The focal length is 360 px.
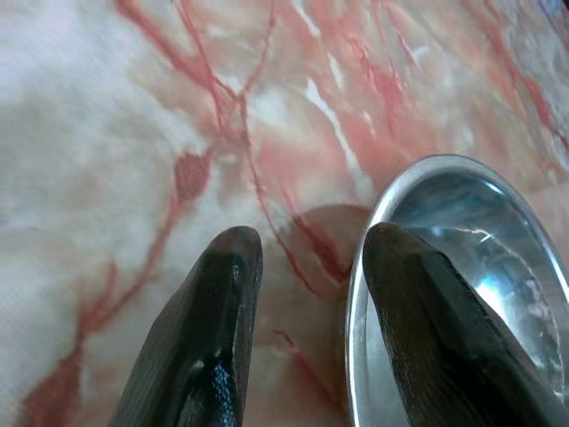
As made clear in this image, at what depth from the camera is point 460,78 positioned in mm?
304

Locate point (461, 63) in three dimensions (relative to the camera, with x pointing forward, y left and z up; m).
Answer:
(0.314, -0.154, 0.135)

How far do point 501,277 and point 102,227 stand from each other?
200 mm

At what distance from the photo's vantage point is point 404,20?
0.277m

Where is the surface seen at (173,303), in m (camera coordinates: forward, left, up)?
(0.068, 0.021, -0.016)

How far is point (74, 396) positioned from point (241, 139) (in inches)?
4.38

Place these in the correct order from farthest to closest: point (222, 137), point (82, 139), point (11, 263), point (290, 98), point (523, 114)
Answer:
point (523, 114) → point (290, 98) → point (222, 137) → point (82, 139) → point (11, 263)

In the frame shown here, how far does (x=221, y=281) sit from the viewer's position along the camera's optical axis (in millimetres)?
69

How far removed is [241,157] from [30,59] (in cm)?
8.1

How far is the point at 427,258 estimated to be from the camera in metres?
0.074

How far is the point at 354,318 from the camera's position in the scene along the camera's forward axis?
123 millimetres

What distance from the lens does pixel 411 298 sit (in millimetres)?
71

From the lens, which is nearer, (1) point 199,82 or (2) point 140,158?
(2) point 140,158

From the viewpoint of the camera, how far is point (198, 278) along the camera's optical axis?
0.231ft

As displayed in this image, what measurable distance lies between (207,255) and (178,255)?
0.186ft

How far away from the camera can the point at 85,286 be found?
11.1cm

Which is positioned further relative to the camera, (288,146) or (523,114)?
(523,114)

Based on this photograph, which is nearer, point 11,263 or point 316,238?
point 11,263

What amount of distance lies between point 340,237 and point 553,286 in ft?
0.408

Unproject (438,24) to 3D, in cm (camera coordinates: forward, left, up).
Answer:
(30.9, -13.2, 16.7)

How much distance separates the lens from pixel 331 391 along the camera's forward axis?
0.485ft

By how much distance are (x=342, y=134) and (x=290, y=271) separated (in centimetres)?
8.7

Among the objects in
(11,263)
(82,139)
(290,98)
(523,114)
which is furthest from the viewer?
(523,114)
